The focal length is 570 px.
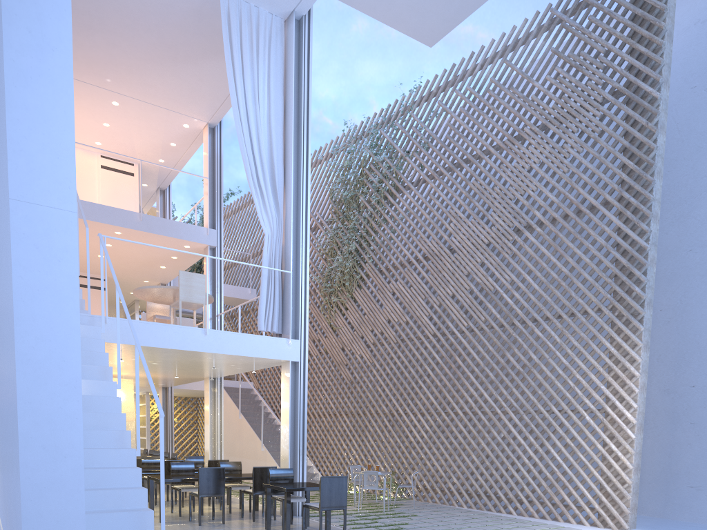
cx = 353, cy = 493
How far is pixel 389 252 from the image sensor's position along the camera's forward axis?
605cm

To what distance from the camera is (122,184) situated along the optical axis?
6512 millimetres

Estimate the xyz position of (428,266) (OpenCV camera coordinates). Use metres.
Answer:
(0.74, -2.25, 5.63)

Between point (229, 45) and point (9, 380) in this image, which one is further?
point (229, 45)

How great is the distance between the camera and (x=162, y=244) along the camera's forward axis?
5.82 m

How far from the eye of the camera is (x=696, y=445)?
15.7ft

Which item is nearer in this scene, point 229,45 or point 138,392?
point 138,392

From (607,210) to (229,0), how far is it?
122 inches

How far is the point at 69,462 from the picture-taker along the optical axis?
193cm

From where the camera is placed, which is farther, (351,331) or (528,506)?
(351,331)

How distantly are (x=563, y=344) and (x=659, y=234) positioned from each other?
1495 millimetres

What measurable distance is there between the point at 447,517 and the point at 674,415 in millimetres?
2197

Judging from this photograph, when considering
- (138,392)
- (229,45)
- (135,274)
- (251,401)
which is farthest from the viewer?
(251,401)

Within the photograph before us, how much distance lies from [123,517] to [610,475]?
3479 millimetres

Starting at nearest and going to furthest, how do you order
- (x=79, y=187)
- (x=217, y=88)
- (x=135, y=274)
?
(x=217, y=88)
(x=79, y=187)
(x=135, y=274)

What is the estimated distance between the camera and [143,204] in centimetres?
779

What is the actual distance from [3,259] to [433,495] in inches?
166

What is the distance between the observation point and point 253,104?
4172 millimetres

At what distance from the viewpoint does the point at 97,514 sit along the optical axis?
8.21 feet

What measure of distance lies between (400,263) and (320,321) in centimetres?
141

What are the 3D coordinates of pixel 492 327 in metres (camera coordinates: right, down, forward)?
(1.27, -1.52, 5.20)

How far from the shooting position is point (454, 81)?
542cm

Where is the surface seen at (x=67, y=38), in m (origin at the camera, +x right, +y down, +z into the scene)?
(-0.91, -1.44, 1.80)
